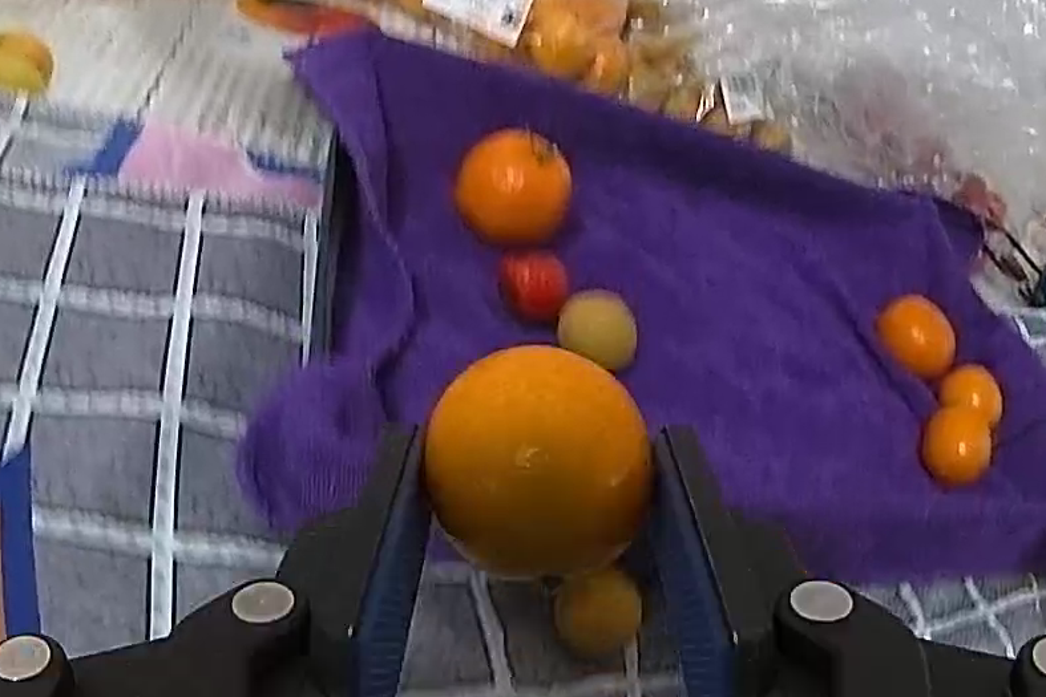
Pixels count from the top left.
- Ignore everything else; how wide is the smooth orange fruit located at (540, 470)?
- Approximately 3.1 centimetres.
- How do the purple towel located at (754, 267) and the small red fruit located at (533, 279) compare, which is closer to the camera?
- The small red fruit.
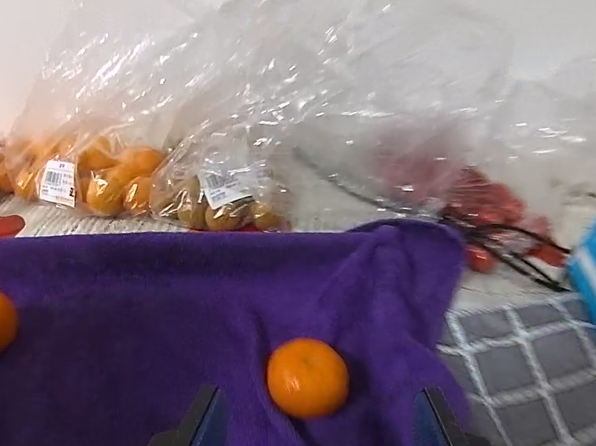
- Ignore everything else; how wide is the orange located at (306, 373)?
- Approximately 4.0 centimetres.
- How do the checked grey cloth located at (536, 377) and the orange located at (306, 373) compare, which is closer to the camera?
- The orange.
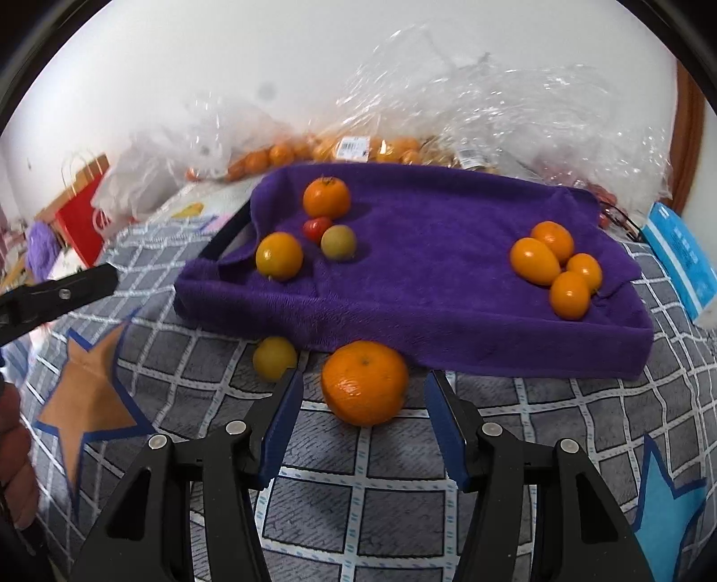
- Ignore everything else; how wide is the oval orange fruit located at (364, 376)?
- Approximately 3.8 centimetres.
